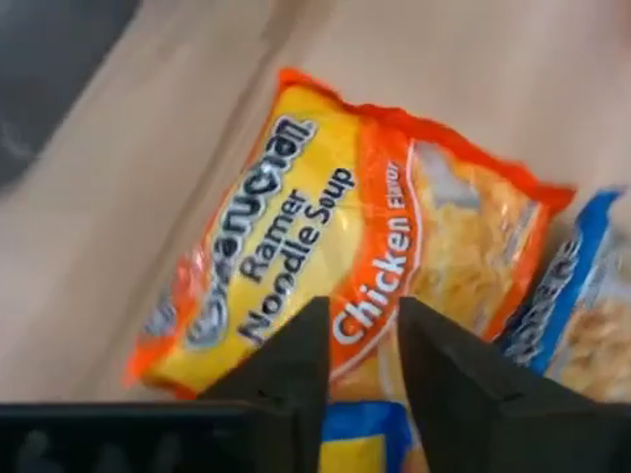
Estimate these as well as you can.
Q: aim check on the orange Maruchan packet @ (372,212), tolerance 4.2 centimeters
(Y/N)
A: Y
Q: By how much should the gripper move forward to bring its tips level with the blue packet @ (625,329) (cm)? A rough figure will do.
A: Only counting the approach direction, the blue packet @ (625,329) is forward of the fingertip plane by 2 centimeters.
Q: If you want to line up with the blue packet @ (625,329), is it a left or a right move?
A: Relative to my fingers, the blue packet @ (625,329) is on my right.
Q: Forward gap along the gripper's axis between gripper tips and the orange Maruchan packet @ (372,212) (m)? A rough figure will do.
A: The orange Maruchan packet @ (372,212) lies ahead of the gripper tips, along the gripper axis, by 0.03 meters.
